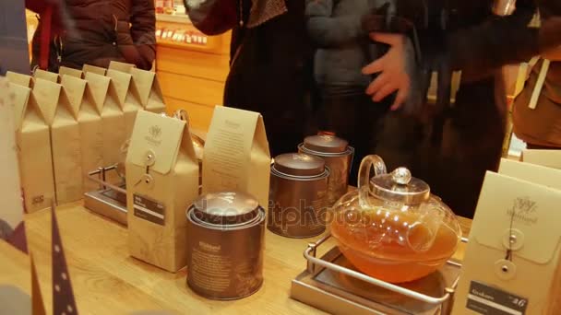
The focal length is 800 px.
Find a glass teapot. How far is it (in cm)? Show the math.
Location: (394, 225)
Opposite edges: (345, 194), (447, 260)
Size in the image = √((447 − 345)² + (260 − 194)²) = 121 px
Actual size ≈ 13.7 cm
Distance from the camera = focal length × actual size ÷ size in the image = 800 × 13.7 ÷ 121 = 90.6 cm
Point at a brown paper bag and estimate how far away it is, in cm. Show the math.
Location: (160, 190)
Opposite edges: (160, 116), (160, 265)
Size in the image = 265 − 116 = 149 px
Actual size ≈ 17.6 cm
Distance from the camera = focal length × actual size ÷ size in the image = 800 × 17.6 ÷ 149 = 94.5 cm
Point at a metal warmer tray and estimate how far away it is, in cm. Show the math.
Location: (107, 196)
Opposite edges: (95, 170), (122, 224)
Size in the image = √((122 − 95)² + (224 − 170)²) = 60 px
Actual size ≈ 8.2 cm
Distance from the camera = focal length × actual size ÷ size in the image = 800 × 8.2 ÷ 60 = 109.3 cm
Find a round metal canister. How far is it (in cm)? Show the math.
Location: (225, 246)
Opposite edges: (223, 299), (227, 192)
Size in the image = √((227 − 223)² + (299 − 192)²) = 107 px
Actual size ≈ 11.9 cm
Distance from the camera = focal length × actual size ÷ size in the image = 800 × 11.9 ÷ 107 = 89.0 cm
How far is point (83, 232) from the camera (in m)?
1.03
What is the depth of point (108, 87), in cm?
115.6
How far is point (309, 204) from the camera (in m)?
1.05
